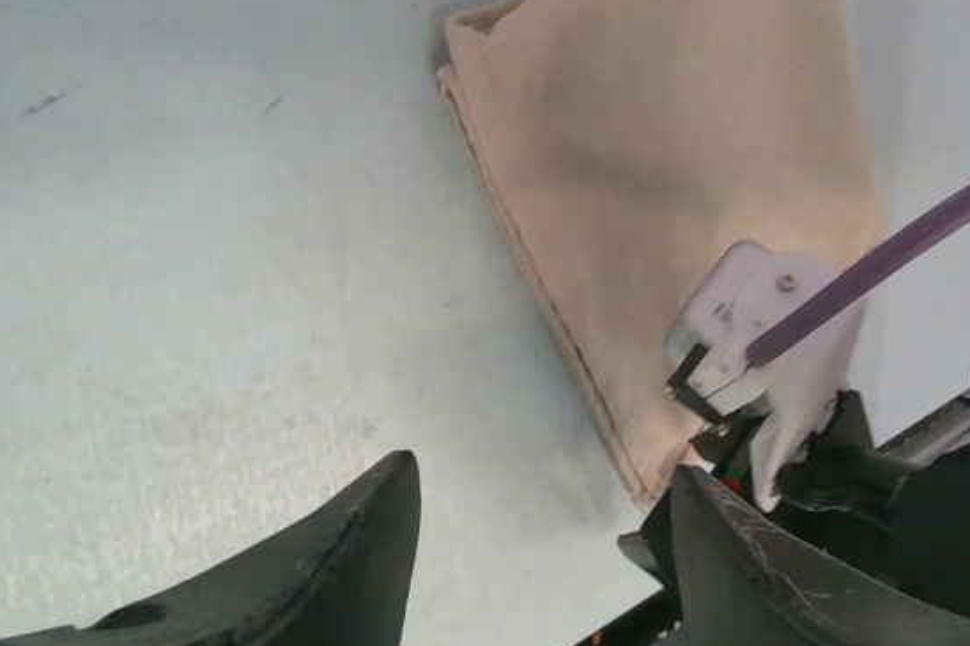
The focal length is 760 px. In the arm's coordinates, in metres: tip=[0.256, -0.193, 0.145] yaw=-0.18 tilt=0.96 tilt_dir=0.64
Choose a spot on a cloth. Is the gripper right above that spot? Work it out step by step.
Cloth: pixel (650, 85)
Where the gripper would land: (259, 375)
Gap right in the image ≈ 0.186 m
Gap up in the image ≈ 0.104 m
Image right, in the arm's axes = (cos(yaw), sin(yaw)) = (cos(-0.18), sin(-0.18)) = (0.984, -0.179)
Image up, in the arm's axes = (-sin(yaw), cos(yaw)) = (0.179, 0.984)
Move = gap right × image right + gap up × image up = 0.186 × (0.984, -0.179) + 0.104 × (0.179, 0.984) = (0.202, 0.069) m
New position = tip + move = (0.256, -0.193) + (0.202, 0.069) = (0.458, -0.124) m
Length of the move = √(0.202² + 0.069²) = 0.213 m
Lined up (within 0.02 m)? 0.213 ≥ 0.02, so no
